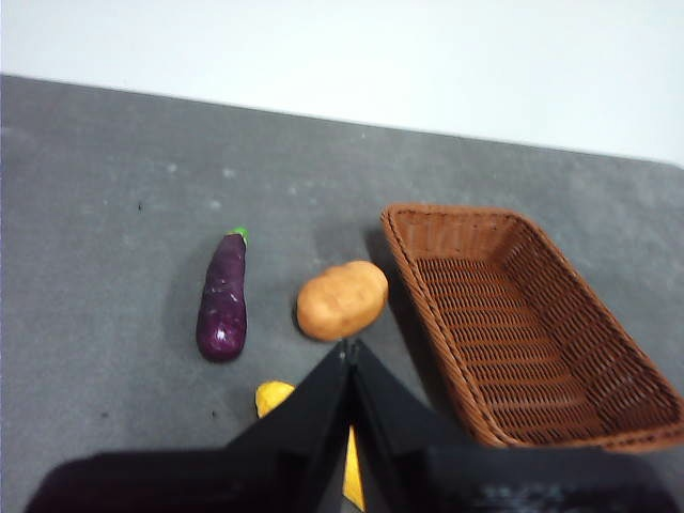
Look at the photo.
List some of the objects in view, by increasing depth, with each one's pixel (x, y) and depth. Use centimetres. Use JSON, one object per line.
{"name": "purple eggplant", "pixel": [221, 323], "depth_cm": 37.9}
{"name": "orange potato", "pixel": [340, 301], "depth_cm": 40.8}
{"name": "brown wicker basket", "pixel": [527, 354], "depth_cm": 47.9}

